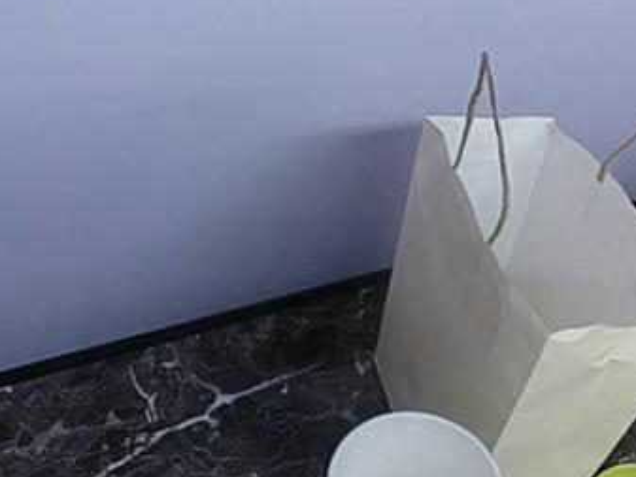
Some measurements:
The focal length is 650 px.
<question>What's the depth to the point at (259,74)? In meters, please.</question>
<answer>0.54 m</answer>
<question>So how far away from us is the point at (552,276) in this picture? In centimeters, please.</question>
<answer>50 cm</answer>
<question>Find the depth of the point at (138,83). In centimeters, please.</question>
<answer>50 cm</answer>
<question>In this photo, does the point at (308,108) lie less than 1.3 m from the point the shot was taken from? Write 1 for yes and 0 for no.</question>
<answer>1</answer>
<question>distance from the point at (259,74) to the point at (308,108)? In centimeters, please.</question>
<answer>6 cm</answer>
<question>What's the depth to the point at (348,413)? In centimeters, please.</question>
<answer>58 cm</answer>
